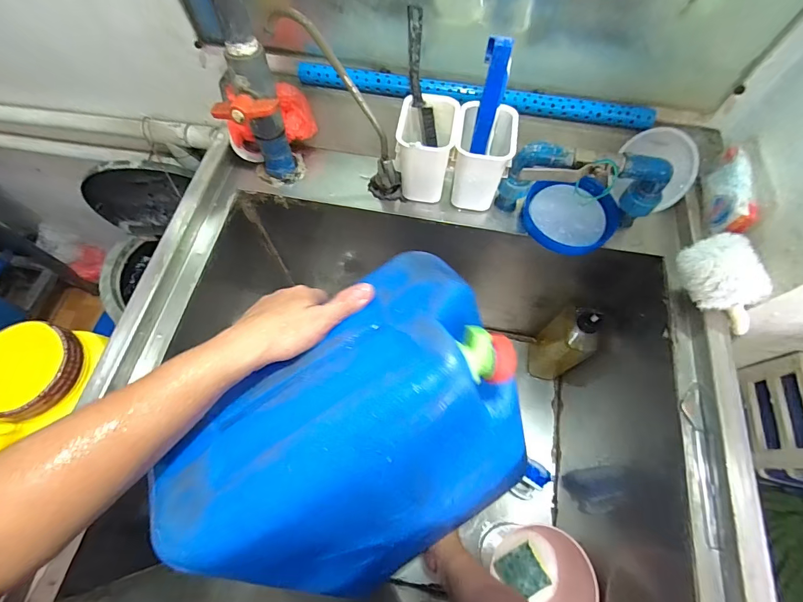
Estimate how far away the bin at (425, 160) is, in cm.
51.7
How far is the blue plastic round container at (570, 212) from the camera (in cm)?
52.3
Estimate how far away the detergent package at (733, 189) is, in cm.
48.4
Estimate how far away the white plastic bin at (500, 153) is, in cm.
51.6
